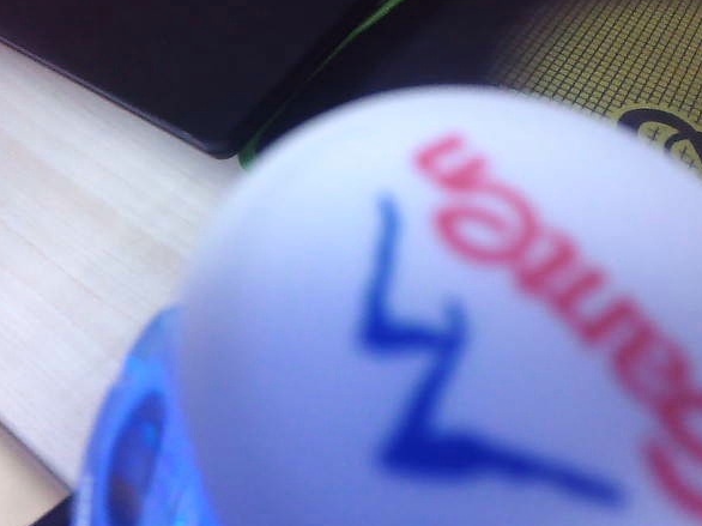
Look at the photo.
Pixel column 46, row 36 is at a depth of 0.174 m.
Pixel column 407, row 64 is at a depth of 0.202 m.
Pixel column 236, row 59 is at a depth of 0.174 m.
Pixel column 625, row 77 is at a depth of 0.207 m.
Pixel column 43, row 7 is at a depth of 0.181 m.
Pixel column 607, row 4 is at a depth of 0.231 m.
